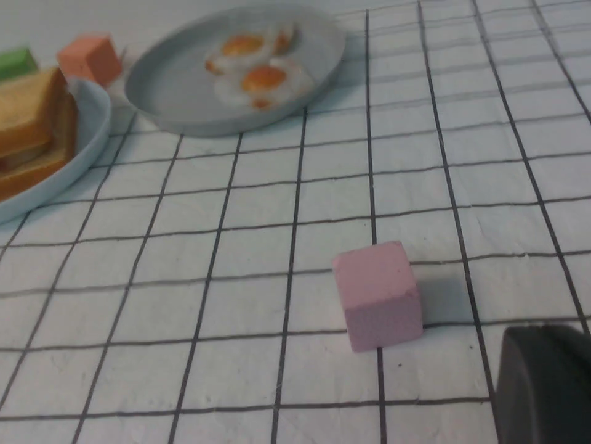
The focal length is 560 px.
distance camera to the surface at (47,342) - 31.4 centimetres
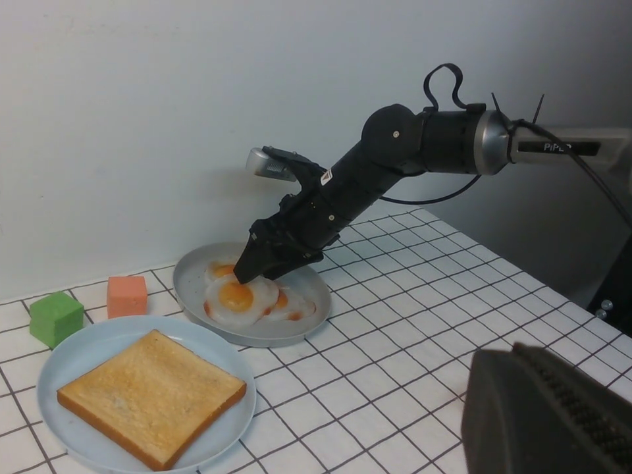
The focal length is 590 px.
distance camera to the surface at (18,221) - 57.0 centimetres
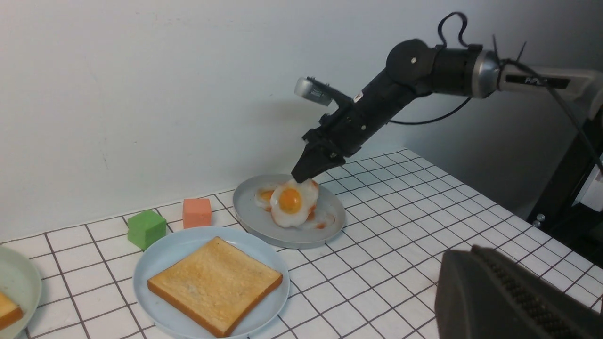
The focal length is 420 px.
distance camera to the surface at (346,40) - 73.6 centimetres
